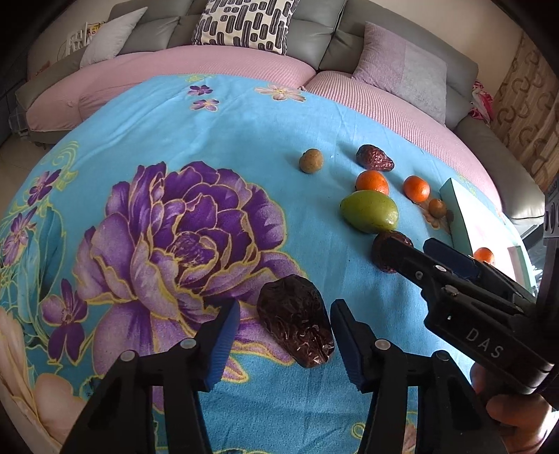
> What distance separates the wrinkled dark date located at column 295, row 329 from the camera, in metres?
0.105 m
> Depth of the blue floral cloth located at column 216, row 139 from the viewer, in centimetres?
19.9 cm
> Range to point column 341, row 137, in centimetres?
26.0 cm
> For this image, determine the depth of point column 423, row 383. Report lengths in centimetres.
5.8 cm
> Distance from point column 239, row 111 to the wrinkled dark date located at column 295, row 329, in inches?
10.5 in
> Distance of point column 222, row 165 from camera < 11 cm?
No
